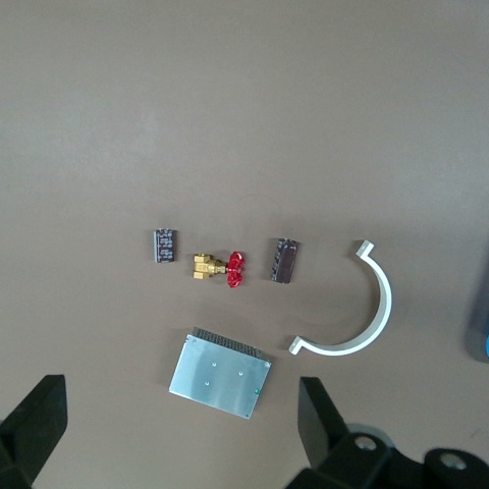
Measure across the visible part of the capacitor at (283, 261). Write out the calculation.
Actual size: about 6.4 cm
Opposite edges: (278, 282), (289, 239)
Size in the image = sqrt((289 - 278)^2 + (282 - 239)^2) = 44 px
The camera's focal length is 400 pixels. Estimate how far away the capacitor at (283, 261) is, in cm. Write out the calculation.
Depth = focal length * actual size / size in the image = 400 * 6.4 / 44 = 58.2 cm
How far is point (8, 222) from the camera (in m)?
0.61
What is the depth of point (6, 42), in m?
0.57
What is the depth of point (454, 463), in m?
0.09
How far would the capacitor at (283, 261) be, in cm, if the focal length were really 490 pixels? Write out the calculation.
Depth = focal length * actual size / size in the image = 490 * 6.4 / 44 = 71.3 cm
